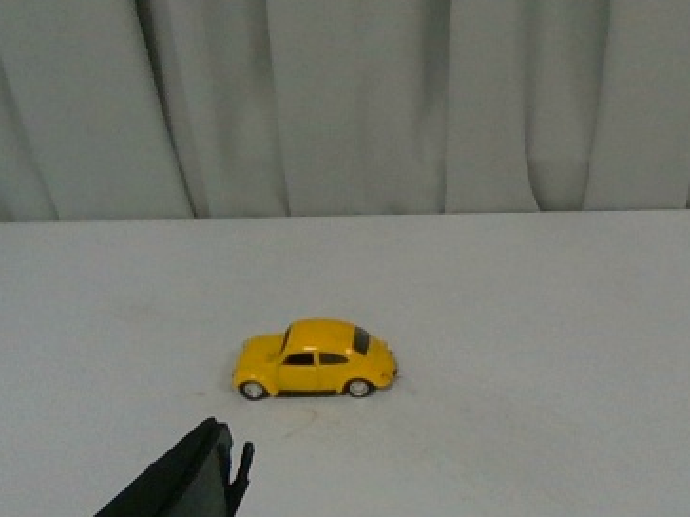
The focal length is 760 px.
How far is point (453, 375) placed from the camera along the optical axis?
0.501 metres

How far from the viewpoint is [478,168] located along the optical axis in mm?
625

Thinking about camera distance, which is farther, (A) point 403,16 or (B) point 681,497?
(A) point 403,16

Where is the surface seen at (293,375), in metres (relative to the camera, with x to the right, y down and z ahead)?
(-0.030, 0.072, 0.476)

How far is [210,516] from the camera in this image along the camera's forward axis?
97 millimetres

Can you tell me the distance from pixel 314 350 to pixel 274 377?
0.104 feet

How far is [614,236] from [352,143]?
0.771 ft

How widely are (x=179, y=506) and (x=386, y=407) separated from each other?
0.400 meters

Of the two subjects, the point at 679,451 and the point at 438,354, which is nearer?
the point at 679,451

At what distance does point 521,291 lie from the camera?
56.6 centimetres

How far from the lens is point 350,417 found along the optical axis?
0.476 m

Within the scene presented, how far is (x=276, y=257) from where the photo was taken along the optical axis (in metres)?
0.627

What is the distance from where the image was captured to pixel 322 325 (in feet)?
1.595

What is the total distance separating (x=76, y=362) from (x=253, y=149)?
8.51 inches

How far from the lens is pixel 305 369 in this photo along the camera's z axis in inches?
18.58

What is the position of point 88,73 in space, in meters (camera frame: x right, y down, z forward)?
(-0.194, -0.142, 0.606)

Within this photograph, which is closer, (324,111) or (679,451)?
(679,451)

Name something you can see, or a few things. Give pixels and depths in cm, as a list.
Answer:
- yellow beetle toy [318,360]: 47.0 cm
- tabletop [599,512]: 39.3 cm
